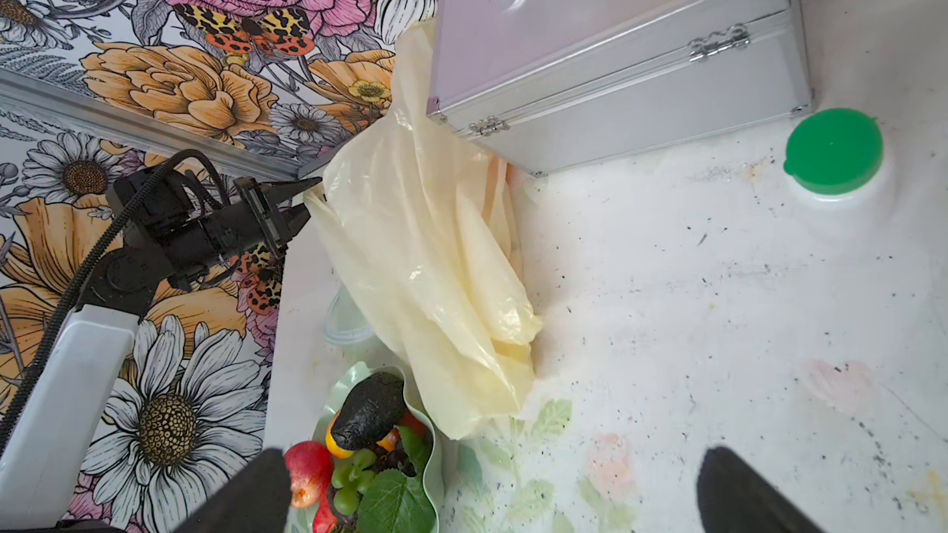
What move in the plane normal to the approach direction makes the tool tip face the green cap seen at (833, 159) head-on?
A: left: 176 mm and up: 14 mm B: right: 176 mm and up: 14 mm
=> B
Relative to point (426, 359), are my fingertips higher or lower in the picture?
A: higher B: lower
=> B
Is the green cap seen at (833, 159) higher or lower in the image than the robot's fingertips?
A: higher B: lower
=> A
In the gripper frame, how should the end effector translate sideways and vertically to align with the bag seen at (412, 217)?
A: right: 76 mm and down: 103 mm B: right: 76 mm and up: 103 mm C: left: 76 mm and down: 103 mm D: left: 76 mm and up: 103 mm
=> C
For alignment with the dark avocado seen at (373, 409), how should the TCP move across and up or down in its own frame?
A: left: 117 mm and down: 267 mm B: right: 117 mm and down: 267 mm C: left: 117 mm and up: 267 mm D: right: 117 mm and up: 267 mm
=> A
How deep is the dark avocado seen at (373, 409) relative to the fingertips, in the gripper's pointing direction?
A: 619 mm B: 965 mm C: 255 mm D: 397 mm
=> C
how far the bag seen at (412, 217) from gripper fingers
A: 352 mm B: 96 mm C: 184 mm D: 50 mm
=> A
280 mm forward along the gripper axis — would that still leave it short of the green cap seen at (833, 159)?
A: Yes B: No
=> B
